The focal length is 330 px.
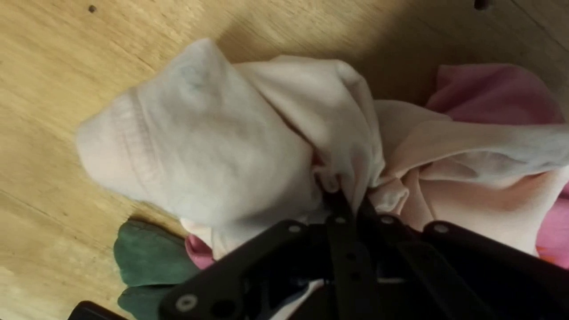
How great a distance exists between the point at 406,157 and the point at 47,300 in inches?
13.42

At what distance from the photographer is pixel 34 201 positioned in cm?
25.6

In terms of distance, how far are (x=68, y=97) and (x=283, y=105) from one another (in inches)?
6.47

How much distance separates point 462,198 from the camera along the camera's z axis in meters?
0.171

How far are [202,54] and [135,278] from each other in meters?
0.206

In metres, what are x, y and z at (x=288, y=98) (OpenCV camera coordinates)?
(0.001, -0.028, 0.142)

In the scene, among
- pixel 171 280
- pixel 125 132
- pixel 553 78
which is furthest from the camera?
pixel 171 280

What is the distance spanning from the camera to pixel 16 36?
204mm

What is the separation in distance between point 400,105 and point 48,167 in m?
0.249

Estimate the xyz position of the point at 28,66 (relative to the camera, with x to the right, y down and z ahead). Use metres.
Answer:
(-0.167, -0.062, 0.212)

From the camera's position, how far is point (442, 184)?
0.172 meters

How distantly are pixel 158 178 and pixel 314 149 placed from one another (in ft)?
0.219

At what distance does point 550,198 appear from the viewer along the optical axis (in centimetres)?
16.9

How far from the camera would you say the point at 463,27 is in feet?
0.600

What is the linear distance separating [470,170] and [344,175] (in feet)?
0.224

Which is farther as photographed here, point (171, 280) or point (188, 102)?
point (171, 280)

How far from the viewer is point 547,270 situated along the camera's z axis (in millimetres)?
98

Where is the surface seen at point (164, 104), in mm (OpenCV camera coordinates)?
(-51, -24, 137)

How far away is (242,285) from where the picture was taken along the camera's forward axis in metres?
0.092

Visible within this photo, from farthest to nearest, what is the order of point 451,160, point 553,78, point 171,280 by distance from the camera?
point 171,280
point 553,78
point 451,160

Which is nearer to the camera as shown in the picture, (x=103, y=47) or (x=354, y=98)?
(x=354, y=98)

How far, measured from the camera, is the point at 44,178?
247 mm

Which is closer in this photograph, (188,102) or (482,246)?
(482,246)
